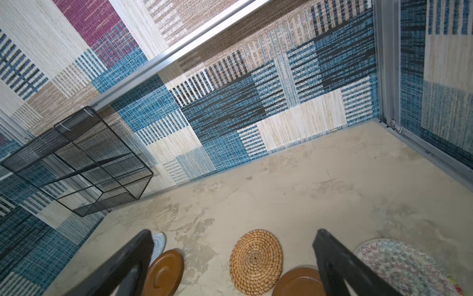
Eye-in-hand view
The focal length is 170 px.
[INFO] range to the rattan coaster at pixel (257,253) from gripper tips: 27.4 centimetres.
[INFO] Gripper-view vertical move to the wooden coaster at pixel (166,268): Down.
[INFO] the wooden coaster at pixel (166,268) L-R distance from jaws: Left 15.3 centimetres.
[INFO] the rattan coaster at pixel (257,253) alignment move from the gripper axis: Right 4.8 centimetres / down 23.1 centimetres.
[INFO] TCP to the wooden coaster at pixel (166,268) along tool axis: 16.5 centimetres.
